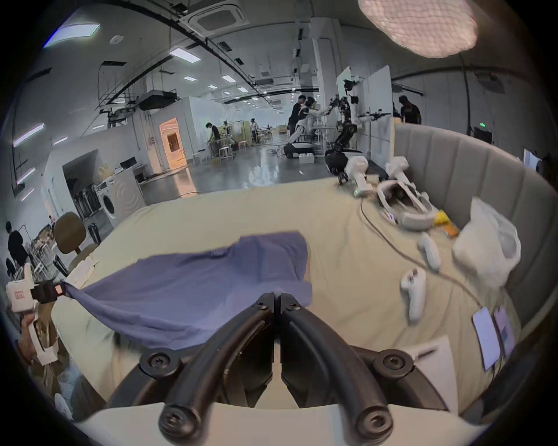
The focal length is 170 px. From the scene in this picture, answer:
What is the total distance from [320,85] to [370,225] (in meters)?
6.118

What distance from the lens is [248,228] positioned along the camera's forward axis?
0.596m

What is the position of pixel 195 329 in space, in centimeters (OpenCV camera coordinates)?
(-17.6, 22.2, 27.1)

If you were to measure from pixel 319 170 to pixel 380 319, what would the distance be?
2748 mm

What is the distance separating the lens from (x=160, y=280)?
40.2 cm

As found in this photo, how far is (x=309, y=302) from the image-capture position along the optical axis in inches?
12.42

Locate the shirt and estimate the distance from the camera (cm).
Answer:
(196, 287), 38.1 cm

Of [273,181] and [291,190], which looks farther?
[273,181]

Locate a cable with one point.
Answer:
(390,243)

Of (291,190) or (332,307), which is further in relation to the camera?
(291,190)

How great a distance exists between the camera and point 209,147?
5.770 meters

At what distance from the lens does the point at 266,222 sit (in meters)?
0.608

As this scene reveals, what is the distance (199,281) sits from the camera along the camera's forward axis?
395mm

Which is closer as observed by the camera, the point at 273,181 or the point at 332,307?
the point at 332,307

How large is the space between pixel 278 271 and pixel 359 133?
13.126 feet

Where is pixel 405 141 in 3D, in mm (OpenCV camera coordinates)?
(679, -438, 644)

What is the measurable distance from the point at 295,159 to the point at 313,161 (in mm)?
617

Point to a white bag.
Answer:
(490,253)

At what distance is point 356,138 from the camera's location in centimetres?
342.6

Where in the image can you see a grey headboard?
(452, 170)

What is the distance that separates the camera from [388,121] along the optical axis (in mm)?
1794
